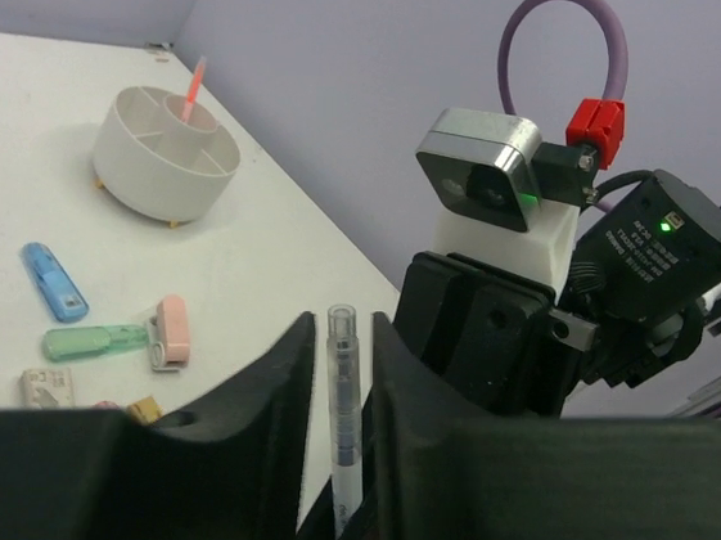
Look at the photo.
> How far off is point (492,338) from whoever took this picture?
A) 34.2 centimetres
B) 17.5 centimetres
B) 17.5 centimetres
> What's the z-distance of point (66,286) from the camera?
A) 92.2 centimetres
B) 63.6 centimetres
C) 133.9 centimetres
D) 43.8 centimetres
D) 43.8 centimetres
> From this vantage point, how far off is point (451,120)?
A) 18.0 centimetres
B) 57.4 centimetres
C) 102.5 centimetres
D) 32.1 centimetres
A) 18.0 centimetres
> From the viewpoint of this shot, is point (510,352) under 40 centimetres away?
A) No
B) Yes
B) Yes
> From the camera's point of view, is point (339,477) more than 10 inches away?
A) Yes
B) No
B) No
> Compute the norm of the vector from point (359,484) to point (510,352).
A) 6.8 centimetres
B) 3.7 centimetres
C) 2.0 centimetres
A) 6.8 centimetres
